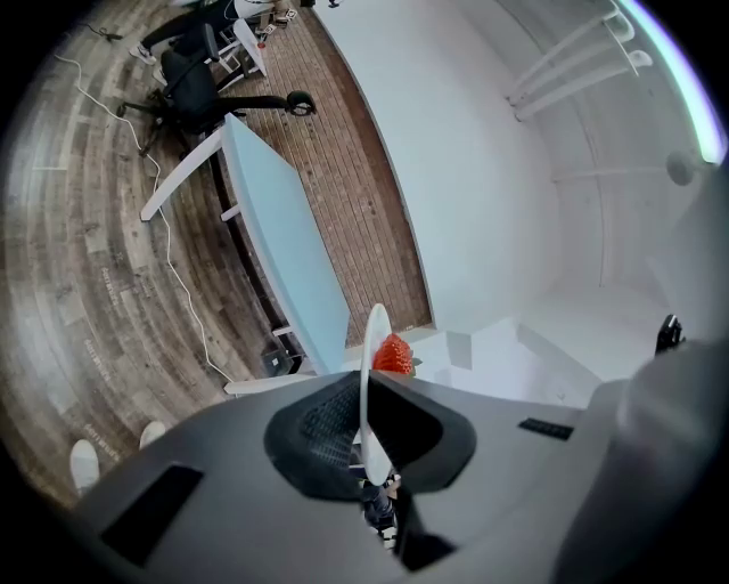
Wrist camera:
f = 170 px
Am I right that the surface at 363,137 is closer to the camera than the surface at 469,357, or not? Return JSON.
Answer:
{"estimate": true}
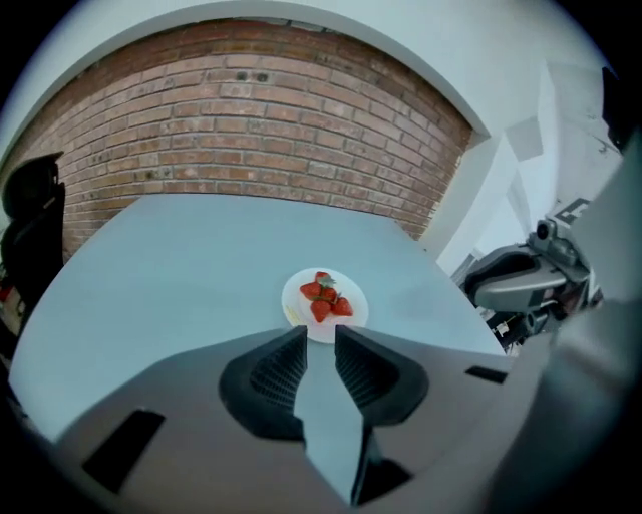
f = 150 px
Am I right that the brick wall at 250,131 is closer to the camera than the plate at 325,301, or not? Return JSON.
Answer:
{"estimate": false}
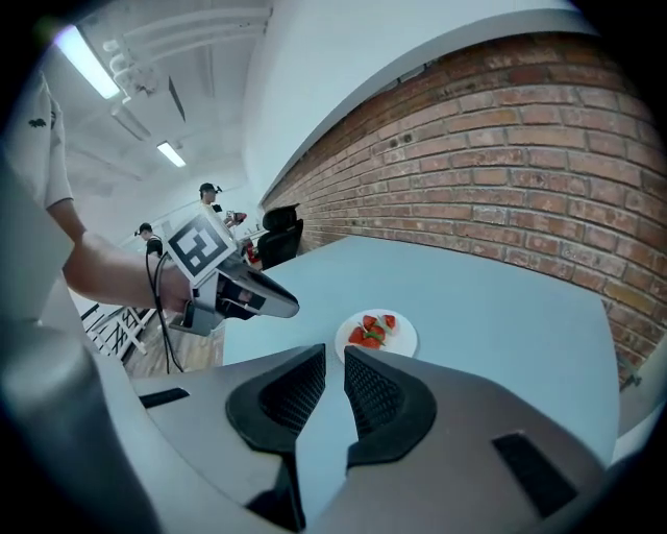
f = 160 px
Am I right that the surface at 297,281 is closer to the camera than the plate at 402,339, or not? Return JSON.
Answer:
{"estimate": false}
